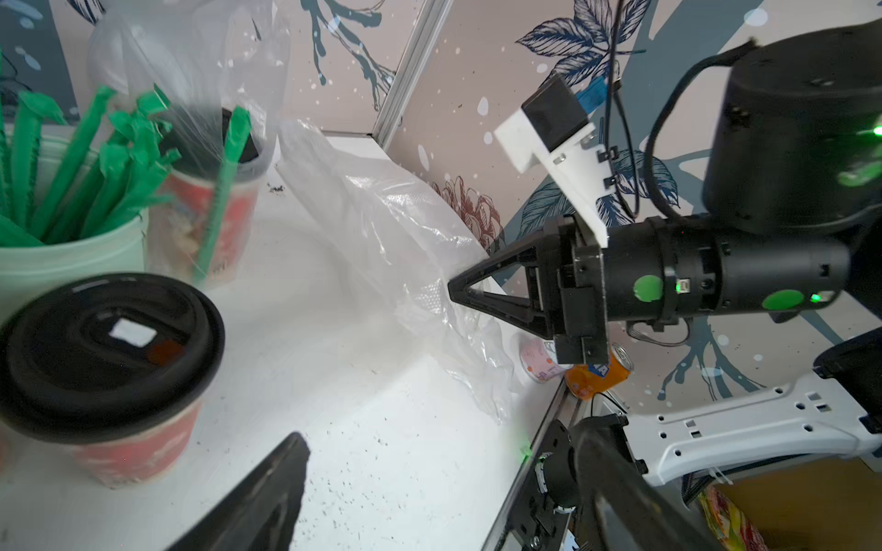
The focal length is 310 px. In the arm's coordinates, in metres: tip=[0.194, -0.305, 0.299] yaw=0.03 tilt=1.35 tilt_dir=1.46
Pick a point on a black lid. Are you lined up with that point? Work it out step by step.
Black lid: pixel (110, 342)
Spot straight below the gripper: below the picture
Offset right in the picture: about -0.126 m
Offset up in the picture: about 0.057 m
Picture right, in the arm's axes = (cos(yaw), sin(yaw)) = (cos(0.03), sin(0.03)) = (1.000, 0.030)
Picture up, in the arm's axes = (-sin(yaw), cos(yaw)) = (-0.030, 1.000)
Move = offset right * picture right + offset up * picture up = -0.126 * (1.000, 0.030) + 0.057 * (-0.030, 1.000) = (-0.128, 0.053) m
Goal = tip + move = (0.194, -0.305) + (-0.128, 0.053) = (0.066, -0.252) m
Distance to move = sqrt((-0.128)^2 + 0.053^2) = 0.139 m
Lined up (within 0.02 m)? 0.139 >= 0.02, so no
